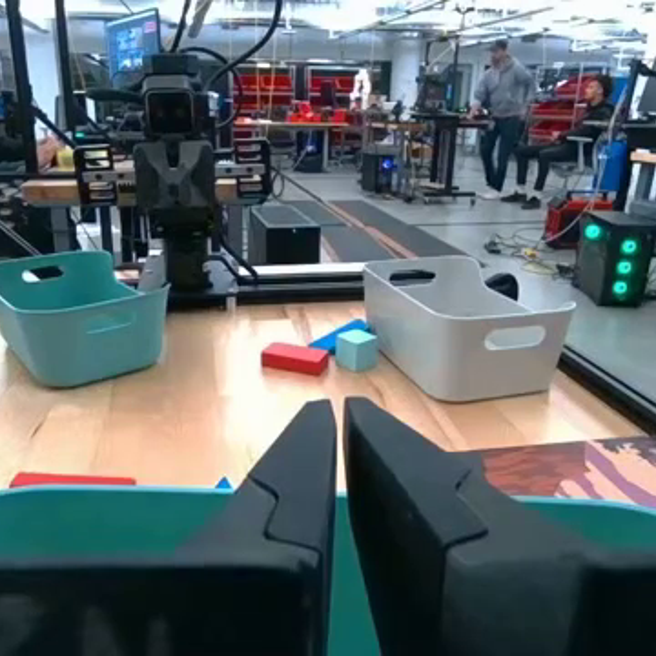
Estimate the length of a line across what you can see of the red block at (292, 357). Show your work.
True size ≈ 6.3 cm
Opposite edges: (263, 353), (326, 363)
Apparent size = √((326 − 263)² + (363 − 353)²) = 64 px
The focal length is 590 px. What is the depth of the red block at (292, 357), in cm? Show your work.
Depth = focal length × true size / apparent size = 590 × 6.3 / 64 = 58.1 cm
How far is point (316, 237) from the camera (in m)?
2.53
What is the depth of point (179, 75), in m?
0.60
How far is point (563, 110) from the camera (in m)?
4.97
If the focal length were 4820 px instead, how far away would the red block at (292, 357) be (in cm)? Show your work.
Depth = focal length × true size / apparent size = 4820 × 6.3 / 64 = 474.5 cm
